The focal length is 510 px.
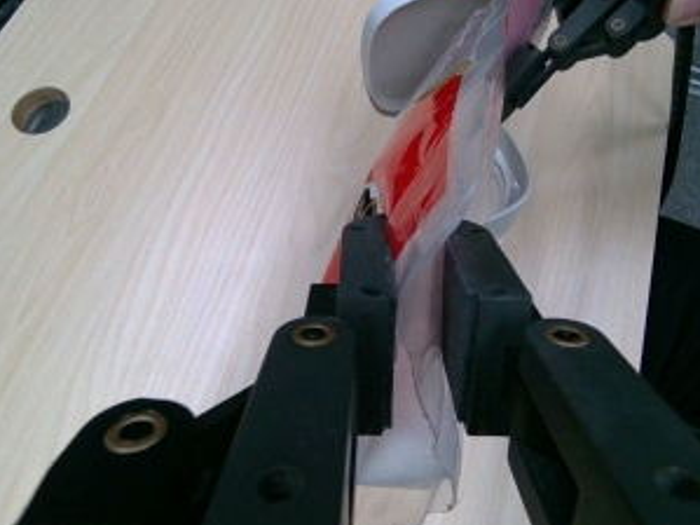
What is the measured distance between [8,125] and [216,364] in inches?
11.19

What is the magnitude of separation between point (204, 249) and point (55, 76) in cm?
22.8

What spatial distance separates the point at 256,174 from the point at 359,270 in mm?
334

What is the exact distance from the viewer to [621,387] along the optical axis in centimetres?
6.4

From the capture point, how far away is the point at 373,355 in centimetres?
8.7

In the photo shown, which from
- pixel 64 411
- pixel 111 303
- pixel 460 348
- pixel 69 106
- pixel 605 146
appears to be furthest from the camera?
pixel 69 106

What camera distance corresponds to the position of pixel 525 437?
8.0 cm

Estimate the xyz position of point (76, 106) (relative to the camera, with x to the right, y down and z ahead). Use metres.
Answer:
(-0.234, -0.134, 0.447)

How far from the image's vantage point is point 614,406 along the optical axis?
0.199 ft

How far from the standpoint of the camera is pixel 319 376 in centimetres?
7.0

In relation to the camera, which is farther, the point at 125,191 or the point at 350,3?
the point at 350,3

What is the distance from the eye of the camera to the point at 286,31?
0.467 m

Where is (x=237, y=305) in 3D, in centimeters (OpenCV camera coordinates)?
(-8.0, 3.1, 37.2)

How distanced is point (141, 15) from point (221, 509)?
0.535 m

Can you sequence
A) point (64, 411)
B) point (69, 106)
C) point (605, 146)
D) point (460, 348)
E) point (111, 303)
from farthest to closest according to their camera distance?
point (69, 106), point (605, 146), point (111, 303), point (64, 411), point (460, 348)

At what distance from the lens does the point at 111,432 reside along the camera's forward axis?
0.205 ft

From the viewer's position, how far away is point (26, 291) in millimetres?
385

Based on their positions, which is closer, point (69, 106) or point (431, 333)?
point (431, 333)

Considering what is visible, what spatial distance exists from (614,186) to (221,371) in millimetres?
330

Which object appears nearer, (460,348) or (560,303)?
(460,348)

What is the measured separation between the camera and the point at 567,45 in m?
0.223

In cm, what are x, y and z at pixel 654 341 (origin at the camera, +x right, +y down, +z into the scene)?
(26.4, 6.8, 42.5)

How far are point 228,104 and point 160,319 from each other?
19.1 cm
